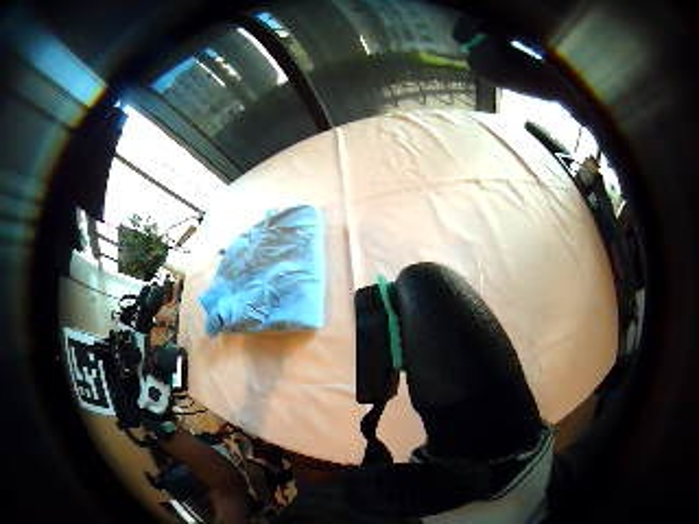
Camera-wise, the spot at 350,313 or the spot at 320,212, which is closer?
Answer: spot at 350,313
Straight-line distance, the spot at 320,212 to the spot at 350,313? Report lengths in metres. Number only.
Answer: 0.186
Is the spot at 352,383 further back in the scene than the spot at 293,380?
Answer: Nope
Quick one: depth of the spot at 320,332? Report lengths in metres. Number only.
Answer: 0.220
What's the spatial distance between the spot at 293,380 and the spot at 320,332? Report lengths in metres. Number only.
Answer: 0.085
